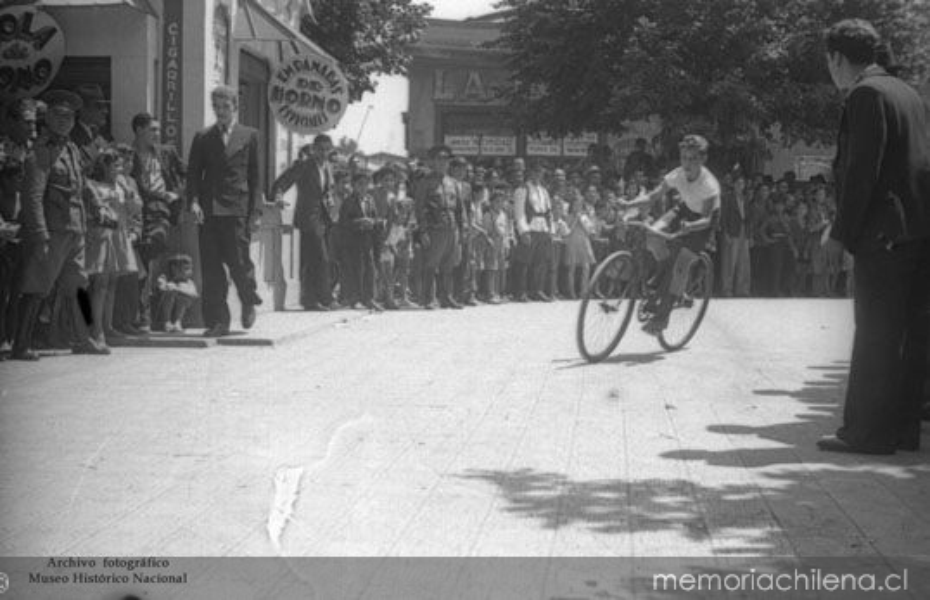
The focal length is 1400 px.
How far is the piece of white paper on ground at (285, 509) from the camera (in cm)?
566.2
